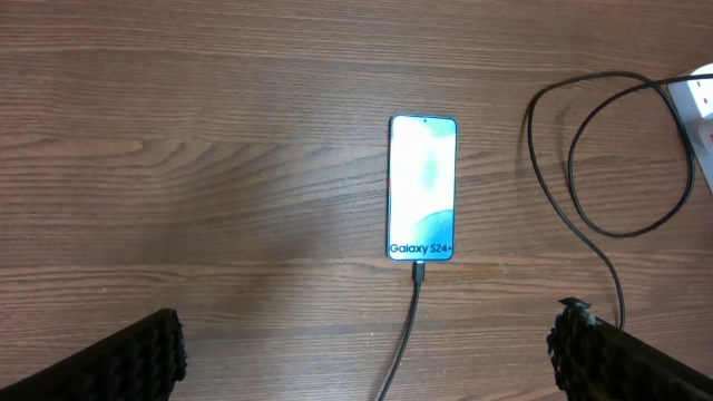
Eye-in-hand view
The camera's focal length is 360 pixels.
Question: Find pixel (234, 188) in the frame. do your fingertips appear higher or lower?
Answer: lower

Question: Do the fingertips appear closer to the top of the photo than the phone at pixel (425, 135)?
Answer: no

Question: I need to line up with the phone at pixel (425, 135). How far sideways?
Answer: right by 3 inches

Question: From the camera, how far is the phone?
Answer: about 16 inches

